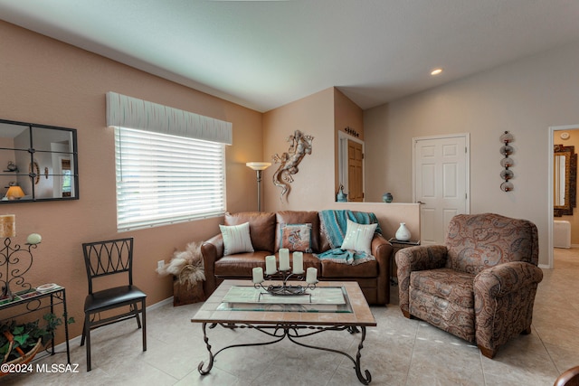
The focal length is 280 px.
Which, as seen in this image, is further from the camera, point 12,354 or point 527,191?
point 527,191

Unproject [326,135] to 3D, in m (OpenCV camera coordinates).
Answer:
(0.53, -0.83, 4.02)

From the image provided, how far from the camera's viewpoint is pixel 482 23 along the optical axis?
2.95 metres

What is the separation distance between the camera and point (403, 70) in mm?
3760

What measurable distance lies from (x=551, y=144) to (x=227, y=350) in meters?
5.10

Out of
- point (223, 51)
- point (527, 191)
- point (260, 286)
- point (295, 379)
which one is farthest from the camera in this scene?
point (527, 191)

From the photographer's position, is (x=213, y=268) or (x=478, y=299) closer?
(x=478, y=299)

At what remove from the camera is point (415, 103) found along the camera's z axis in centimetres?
500

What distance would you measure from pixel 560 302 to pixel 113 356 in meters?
4.28

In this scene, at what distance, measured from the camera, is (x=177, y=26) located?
7.27 feet

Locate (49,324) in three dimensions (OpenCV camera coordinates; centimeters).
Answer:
(-176, 96, 206)

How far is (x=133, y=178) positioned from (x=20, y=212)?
915 millimetres

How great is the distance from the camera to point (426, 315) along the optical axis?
94.4 inches

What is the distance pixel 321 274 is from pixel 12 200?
2.61 m

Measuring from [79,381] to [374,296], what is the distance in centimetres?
248

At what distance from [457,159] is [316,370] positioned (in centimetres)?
426

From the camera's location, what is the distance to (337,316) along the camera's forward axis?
1719 mm

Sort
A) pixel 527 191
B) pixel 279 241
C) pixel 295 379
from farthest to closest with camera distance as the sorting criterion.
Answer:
pixel 527 191 > pixel 279 241 > pixel 295 379

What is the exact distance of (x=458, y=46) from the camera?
3395 mm

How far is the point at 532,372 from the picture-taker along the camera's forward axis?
1.85 meters

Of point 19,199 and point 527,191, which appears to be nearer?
point 19,199

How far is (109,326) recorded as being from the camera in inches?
100

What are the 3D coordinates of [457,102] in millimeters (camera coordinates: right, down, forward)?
(2789, -1503, 4656)
